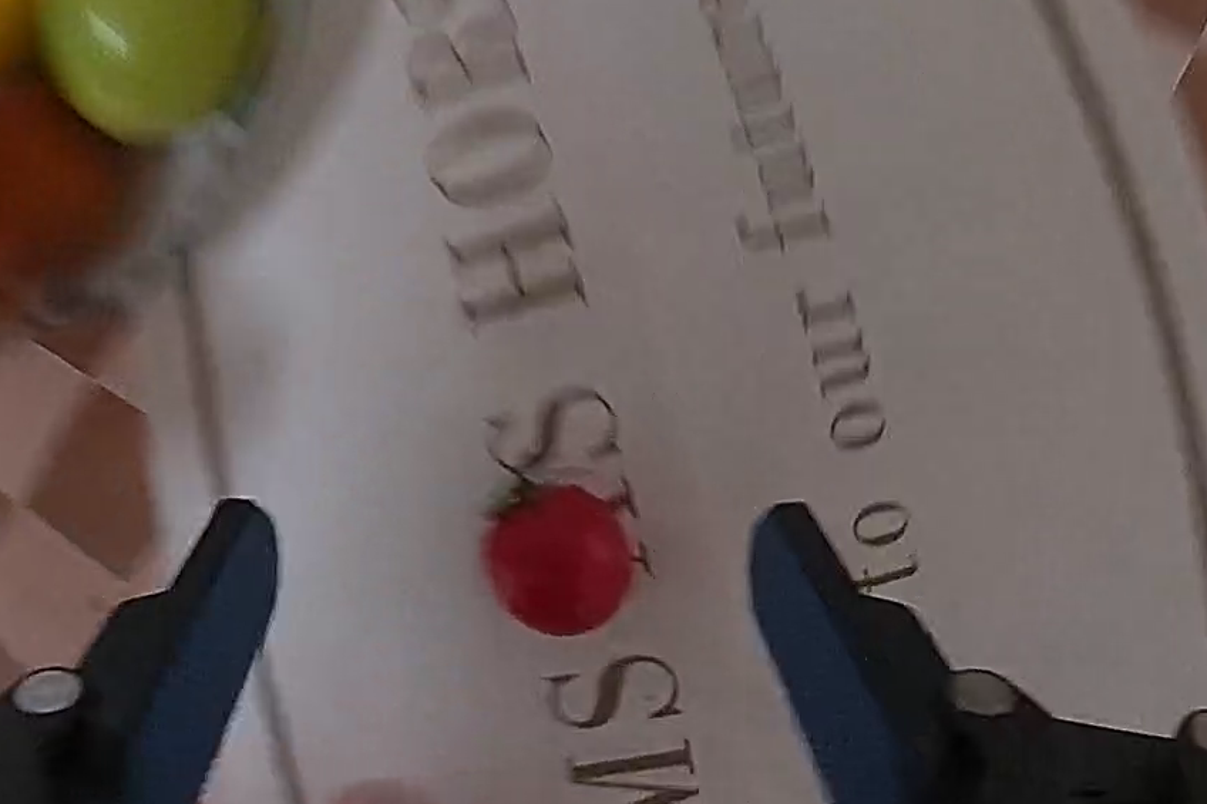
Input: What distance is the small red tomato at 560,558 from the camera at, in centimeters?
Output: 16.4 cm
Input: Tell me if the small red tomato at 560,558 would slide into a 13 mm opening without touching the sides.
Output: no
